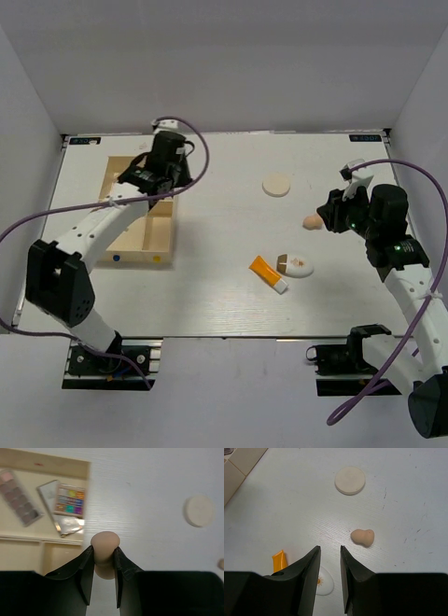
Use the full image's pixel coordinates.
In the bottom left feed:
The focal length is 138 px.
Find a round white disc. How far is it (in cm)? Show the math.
Position in the image: (199, 510)
Endpoints: (199, 494), (199, 527)
Apparent span = 527 - 494 = 33 px
Physical span ~ 9.2 cm
Depth = focal length * physical span / apparent span = 138 * 9.2 / 33 = 38.5 cm
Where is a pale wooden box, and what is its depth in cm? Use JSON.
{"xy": [45, 464], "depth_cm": 29.2}
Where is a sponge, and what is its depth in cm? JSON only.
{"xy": [105, 543], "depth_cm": 13.0}
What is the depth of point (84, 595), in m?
0.088
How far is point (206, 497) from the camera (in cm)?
38.0
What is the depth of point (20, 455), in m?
0.265
